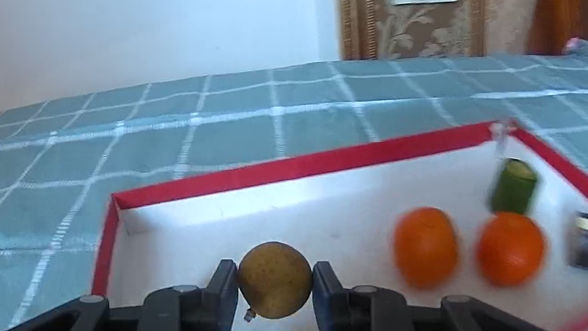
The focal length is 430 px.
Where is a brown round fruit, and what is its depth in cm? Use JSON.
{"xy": [274, 275], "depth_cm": 13.4}
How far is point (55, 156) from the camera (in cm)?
42.9
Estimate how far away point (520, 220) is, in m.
0.213
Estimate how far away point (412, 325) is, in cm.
8.3
